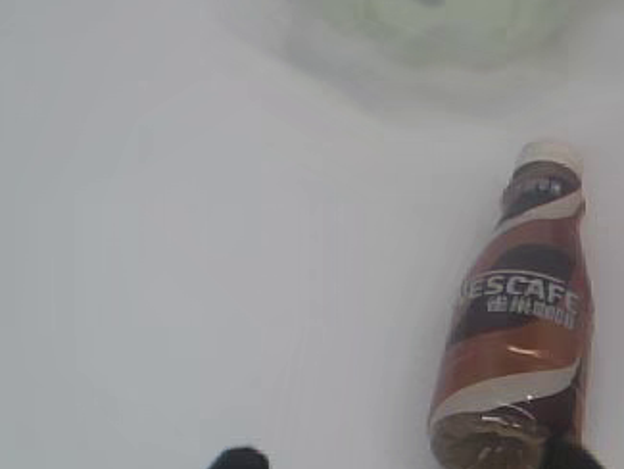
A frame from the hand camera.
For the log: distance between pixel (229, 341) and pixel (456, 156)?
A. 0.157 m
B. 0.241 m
A
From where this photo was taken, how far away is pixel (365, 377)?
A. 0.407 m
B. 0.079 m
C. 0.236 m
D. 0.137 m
A
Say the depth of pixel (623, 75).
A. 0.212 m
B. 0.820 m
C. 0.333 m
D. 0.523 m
D
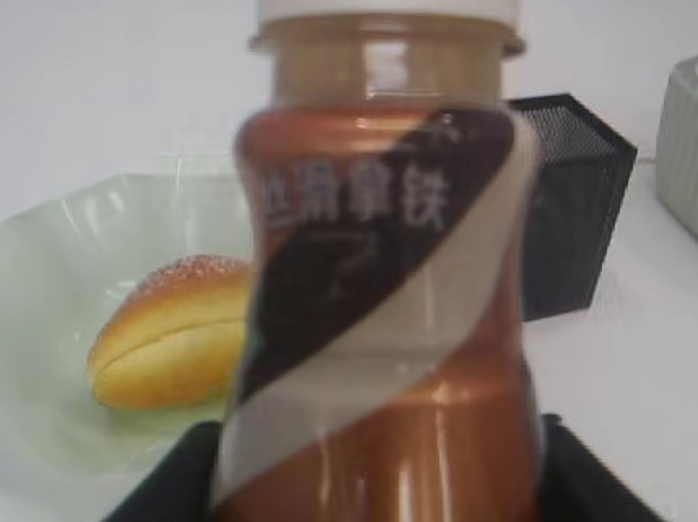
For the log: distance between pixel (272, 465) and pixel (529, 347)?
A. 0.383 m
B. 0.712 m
A
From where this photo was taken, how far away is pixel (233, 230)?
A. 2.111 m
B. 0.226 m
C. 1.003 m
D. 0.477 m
D
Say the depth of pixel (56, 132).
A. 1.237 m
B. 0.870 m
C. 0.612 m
C
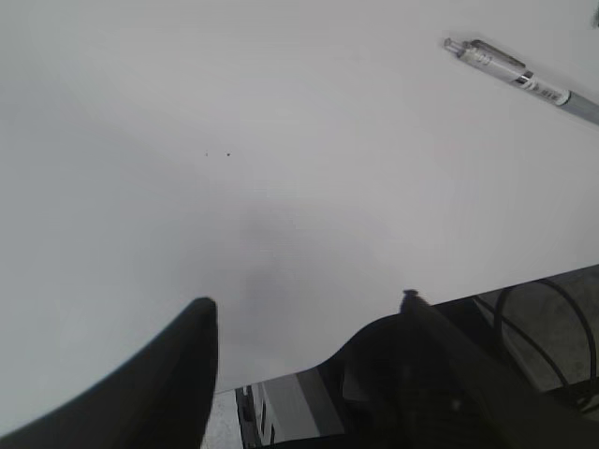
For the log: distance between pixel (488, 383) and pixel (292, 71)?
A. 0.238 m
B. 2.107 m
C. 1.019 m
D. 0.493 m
A
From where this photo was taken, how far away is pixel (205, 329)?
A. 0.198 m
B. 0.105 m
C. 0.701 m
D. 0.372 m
B
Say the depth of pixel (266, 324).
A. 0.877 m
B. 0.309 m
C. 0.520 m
B
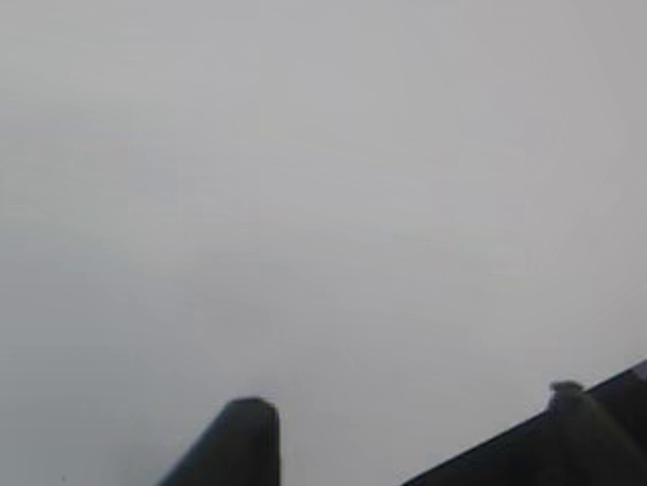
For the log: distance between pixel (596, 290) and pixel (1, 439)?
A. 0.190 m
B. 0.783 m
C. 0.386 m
A
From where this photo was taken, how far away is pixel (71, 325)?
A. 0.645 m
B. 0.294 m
B
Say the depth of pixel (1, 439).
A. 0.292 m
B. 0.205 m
A
